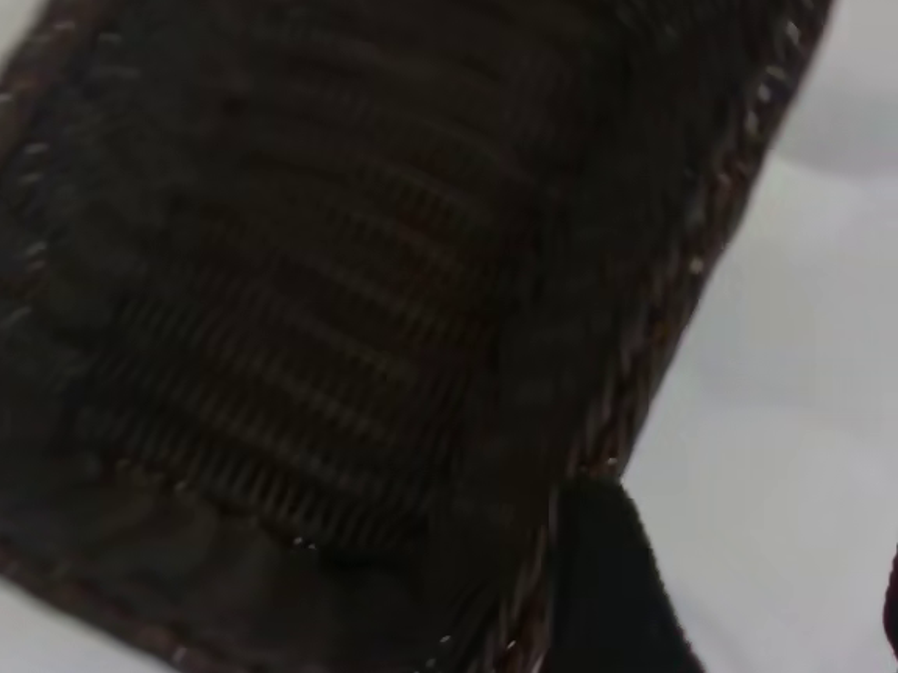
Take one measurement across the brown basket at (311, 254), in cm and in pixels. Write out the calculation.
Actual size: about 20.3 cm
Opposite edges: (0, 80), (660, 377)
Size in the image = sqrt((660 - 0)^2 + (377 - 80)^2) = 724 px
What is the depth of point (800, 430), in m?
0.36
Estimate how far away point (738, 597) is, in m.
0.34
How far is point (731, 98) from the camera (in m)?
0.29
